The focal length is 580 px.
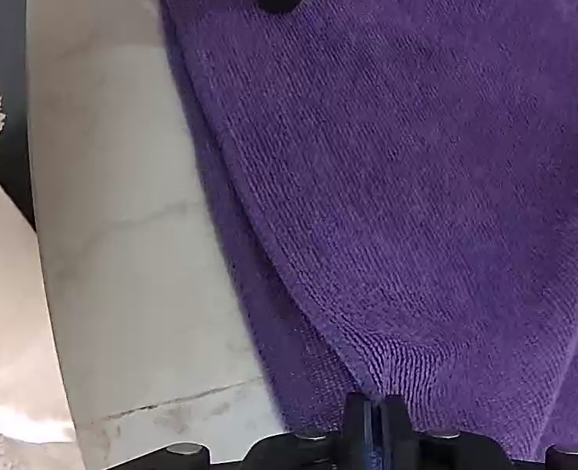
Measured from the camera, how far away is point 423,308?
0.19m

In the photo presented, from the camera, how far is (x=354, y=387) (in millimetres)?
179

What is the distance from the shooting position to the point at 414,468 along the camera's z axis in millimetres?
100

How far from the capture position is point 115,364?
177 millimetres

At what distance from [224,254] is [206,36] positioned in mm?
93

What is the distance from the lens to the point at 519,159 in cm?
22.1

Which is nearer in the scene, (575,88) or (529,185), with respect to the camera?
(529,185)

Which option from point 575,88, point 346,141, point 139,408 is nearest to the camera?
point 139,408

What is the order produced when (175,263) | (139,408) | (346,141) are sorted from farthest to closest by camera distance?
(346,141)
(175,263)
(139,408)

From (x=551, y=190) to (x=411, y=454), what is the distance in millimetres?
153

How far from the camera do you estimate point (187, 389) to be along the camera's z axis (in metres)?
0.18

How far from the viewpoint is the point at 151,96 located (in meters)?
0.22

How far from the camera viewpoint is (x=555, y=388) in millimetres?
187

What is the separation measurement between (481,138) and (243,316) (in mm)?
118

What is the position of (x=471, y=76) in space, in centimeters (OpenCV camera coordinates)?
(7.7, -6.9, 23.6)

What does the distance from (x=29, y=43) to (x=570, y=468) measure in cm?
24.3

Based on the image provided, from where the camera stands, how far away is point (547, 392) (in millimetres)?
185

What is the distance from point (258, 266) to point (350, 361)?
43mm

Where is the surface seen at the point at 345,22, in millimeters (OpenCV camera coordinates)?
(22, -92, 239)

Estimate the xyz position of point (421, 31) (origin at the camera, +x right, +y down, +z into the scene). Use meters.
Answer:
(0.056, -0.091, 0.243)

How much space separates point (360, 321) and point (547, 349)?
7.0cm

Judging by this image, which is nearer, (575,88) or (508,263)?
(508,263)

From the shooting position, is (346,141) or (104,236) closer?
(104,236)
